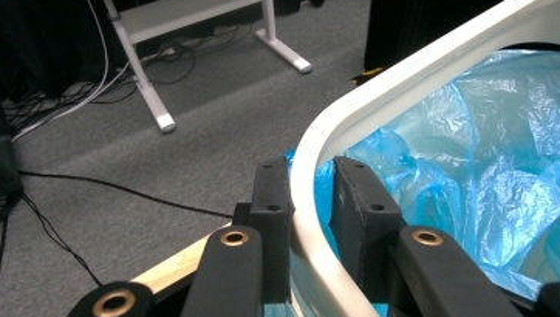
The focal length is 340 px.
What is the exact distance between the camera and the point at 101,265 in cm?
109.7

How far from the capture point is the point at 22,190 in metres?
1.316

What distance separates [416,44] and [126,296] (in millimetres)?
1503

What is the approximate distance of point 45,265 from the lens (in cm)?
110.6

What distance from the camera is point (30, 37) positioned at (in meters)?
1.500

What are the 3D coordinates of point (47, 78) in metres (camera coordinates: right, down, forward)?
(-1.140, -0.394, 1.637)

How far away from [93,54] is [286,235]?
1.926 meters

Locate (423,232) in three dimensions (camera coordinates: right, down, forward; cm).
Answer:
(3.1, 1.6, 7.2)

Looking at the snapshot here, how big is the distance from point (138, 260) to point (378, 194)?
118.3 centimetres

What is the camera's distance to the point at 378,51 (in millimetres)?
1499

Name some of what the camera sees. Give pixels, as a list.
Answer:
- ring (382,98)

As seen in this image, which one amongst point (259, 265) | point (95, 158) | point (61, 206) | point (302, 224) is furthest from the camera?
point (95, 158)

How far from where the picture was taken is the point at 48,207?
1.262 m

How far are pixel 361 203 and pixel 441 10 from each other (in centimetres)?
145.7

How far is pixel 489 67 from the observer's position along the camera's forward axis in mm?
168

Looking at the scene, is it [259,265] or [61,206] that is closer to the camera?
[259,265]

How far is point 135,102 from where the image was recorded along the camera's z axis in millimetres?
1647

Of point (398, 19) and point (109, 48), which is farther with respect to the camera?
point (109, 48)
